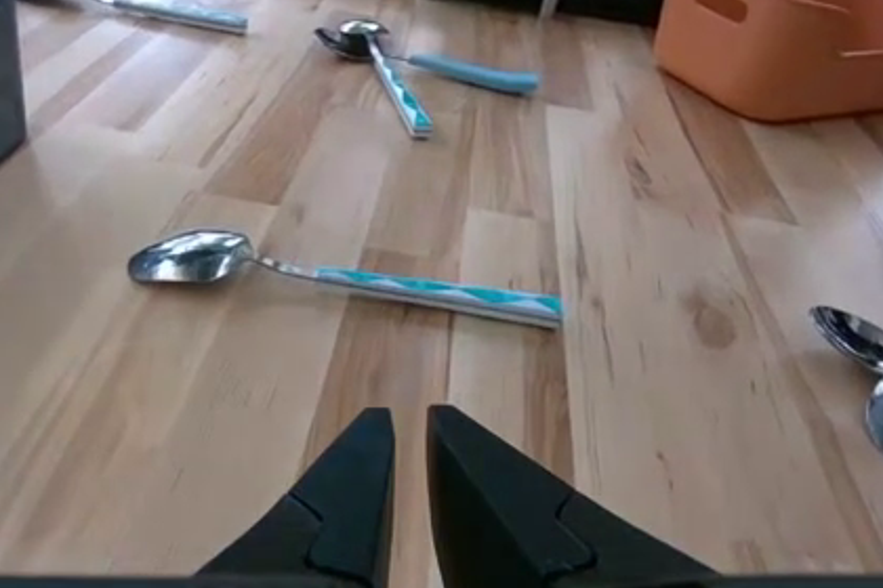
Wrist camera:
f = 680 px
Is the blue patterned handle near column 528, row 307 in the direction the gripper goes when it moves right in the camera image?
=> Yes
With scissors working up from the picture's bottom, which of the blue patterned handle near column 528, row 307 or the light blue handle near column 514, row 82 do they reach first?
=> The blue patterned handle
